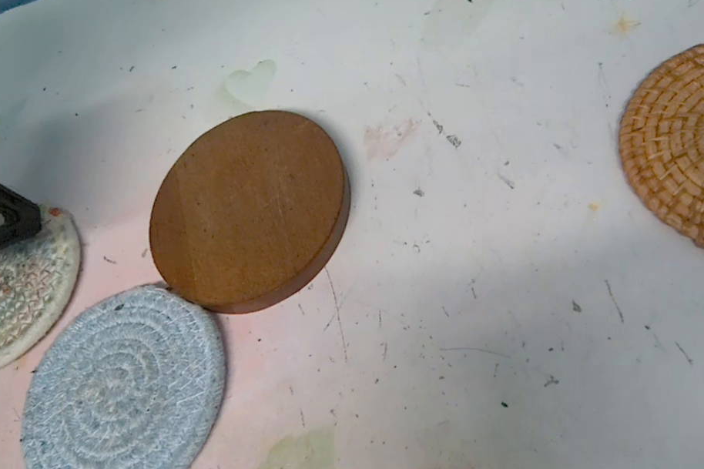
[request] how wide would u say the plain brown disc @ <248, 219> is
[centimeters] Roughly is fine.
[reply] That'd be about 11 centimeters.
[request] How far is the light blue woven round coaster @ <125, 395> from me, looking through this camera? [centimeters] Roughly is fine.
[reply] Around 25 centimeters.
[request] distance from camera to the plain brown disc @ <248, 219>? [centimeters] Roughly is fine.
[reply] 27 centimeters from the camera.
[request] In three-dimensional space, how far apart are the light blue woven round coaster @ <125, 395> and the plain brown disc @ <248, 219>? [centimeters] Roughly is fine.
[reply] Just about 10 centimeters.
